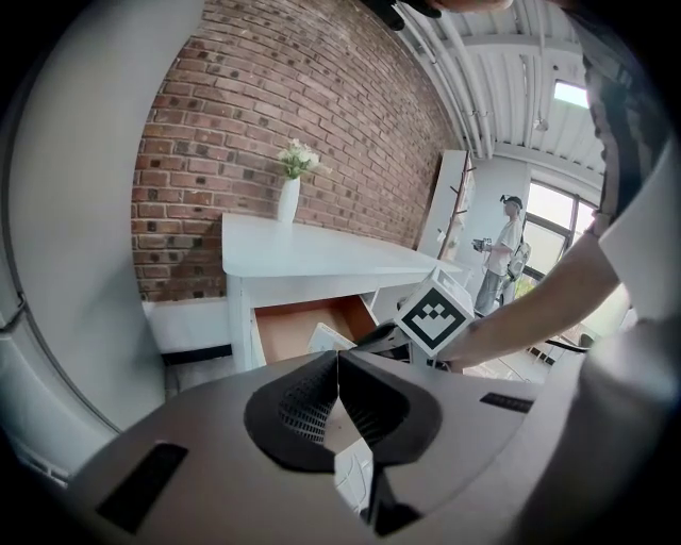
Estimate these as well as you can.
<question>depth of the spot at column 344, row 273
(in m)</question>
<answer>approx. 0.225 m</answer>
<question>Which one is less deep in the scene, the spot at column 221, row 164 or the spot at column 268, row 333?</question>
<answer>the spot at column 268, row 333</answer>
<question>Distance from the spot at column 228, row 186 to the spot at column 344, row 273 in m?</question>
<answer>approx. 0.620 m</answer>
<question>checking depth order, the drawer at column 303, row 325 or the spot at column 467, row 268 nearer the camera?</question>
<answer>the drawer at column 303, row 325</answer>
<question>Q: distance between the spot at column 221, row 164 and the spot at column 288, row 283 in m?</question>
<answer>approx. 0.598 m</answer>
<question>does the spot at column 228, row 186 sit closer to the lens than the spot at column 288, row 283 does
Answer yes or no.</question>
<answer>no</answer>
<question>What's the distance between the drawer at column 303, row 325 and the spot at column 202, row 204 in m?</question>
<answer>approx. 0.583 m</answer>
